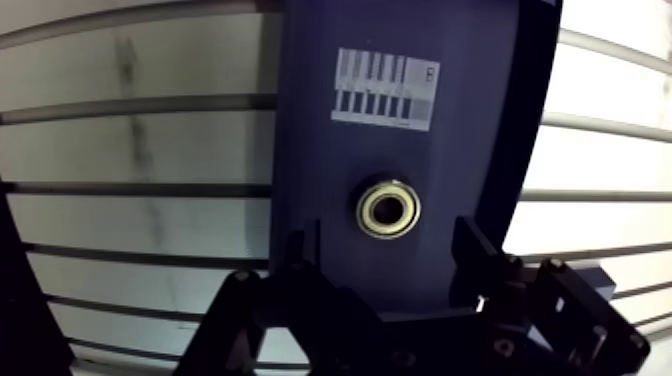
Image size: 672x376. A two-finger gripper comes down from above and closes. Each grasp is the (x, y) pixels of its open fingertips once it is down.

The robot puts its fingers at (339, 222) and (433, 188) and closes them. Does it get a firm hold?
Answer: Yes

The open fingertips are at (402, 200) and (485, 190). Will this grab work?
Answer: No

